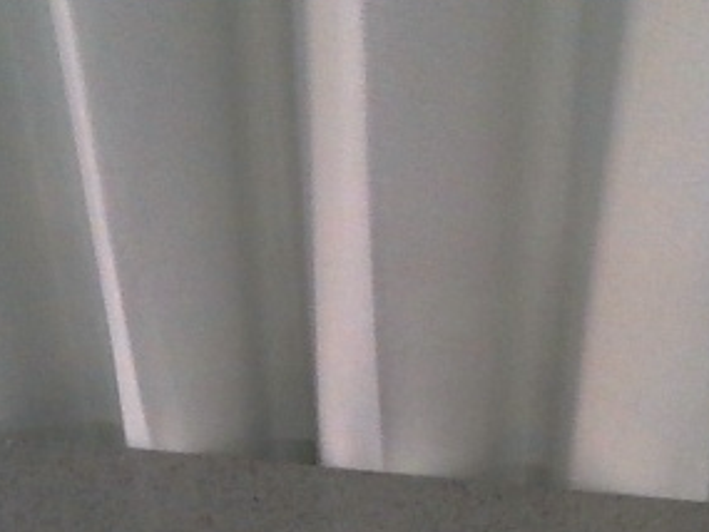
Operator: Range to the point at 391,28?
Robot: 19.6 inches.
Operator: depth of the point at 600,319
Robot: 22.4 inches.
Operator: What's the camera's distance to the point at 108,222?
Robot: 22.5 inches.
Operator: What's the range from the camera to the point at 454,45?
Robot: 20.2 inches.
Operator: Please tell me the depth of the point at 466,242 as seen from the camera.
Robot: 22.3 inches.
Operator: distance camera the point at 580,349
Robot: 23.1 inches.
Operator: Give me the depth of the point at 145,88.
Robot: 21.5 inches.
